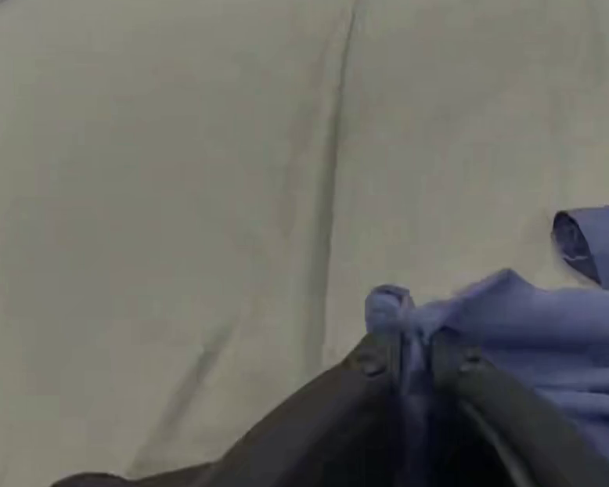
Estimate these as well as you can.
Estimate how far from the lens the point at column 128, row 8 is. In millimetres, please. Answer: around 455 millimetres
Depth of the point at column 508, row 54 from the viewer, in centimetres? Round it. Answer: around 33 centimetres
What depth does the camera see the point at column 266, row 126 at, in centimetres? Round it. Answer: around 32 centimetres
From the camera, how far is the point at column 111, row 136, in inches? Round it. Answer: around 14 inches
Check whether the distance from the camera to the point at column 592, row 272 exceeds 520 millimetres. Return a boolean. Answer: false
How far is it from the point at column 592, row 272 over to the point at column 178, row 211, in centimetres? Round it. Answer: around 26 centimetres
